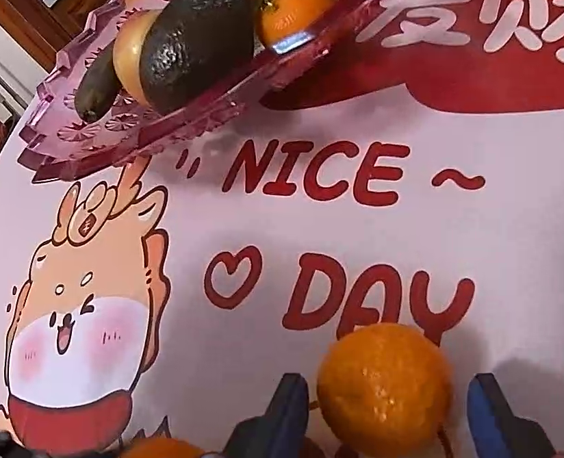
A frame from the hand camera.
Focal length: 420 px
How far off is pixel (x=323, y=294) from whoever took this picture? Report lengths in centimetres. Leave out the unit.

16.0

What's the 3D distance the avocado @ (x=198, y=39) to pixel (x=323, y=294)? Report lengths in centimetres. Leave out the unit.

12.6

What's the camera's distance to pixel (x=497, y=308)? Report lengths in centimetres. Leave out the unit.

12.7

